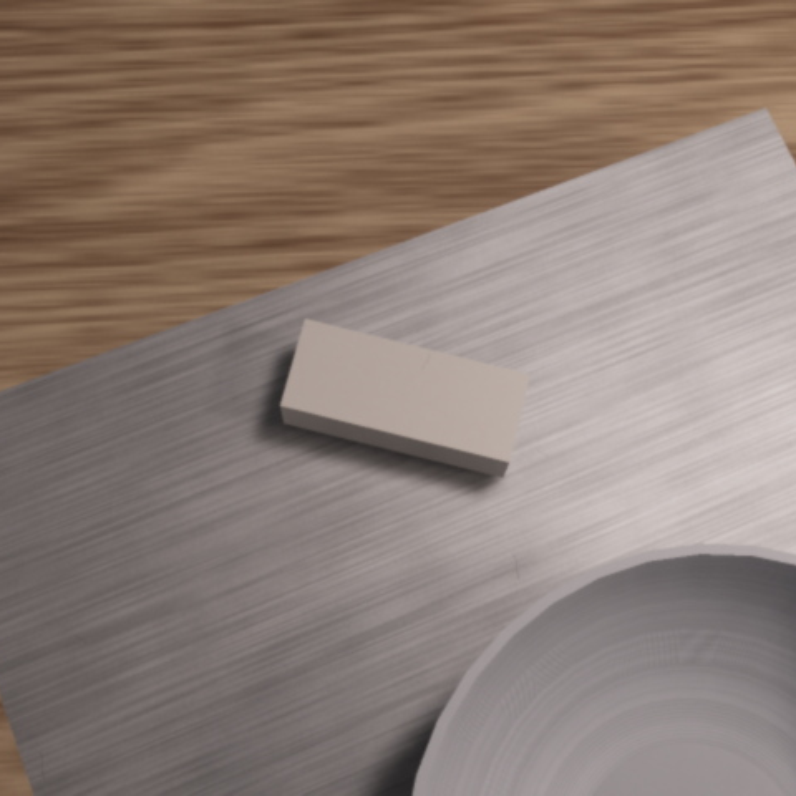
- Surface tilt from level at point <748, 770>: 1 degree
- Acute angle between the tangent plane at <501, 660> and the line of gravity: 19 degrees
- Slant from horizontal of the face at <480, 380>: 0 degrees
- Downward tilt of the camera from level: 74 degrees
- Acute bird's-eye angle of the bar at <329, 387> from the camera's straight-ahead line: 81 degrees
